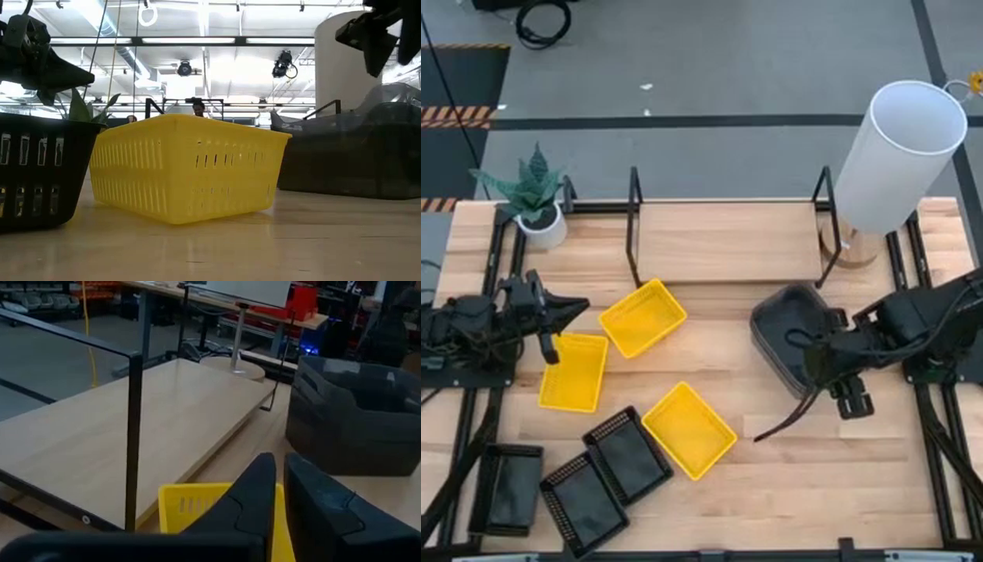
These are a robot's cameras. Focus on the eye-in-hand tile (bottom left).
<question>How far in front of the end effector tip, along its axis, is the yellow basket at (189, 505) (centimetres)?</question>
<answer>Approximately 15.3 centimetres.</answer>
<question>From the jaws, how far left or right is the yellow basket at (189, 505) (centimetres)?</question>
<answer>6.6 centimetres to the left.</answer>
